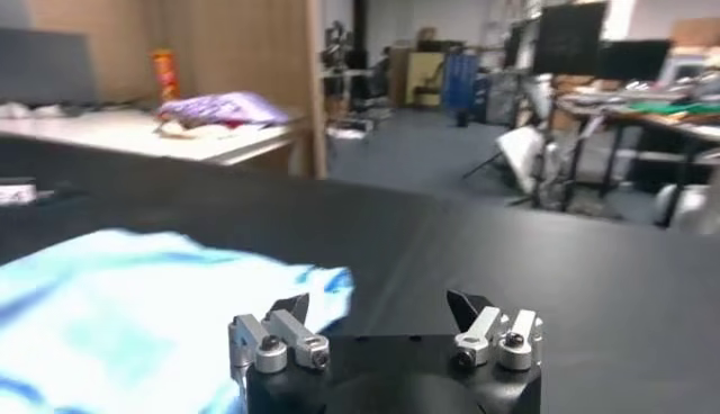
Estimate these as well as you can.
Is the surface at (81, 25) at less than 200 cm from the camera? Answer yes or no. Yes
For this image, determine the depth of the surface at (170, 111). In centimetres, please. About 100.6 cm
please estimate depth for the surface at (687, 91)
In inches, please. About 87.3 in
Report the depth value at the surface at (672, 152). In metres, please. About 3.036 m
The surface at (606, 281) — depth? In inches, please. About 14.9 in
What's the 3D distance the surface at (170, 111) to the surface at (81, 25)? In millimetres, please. About 872 mm
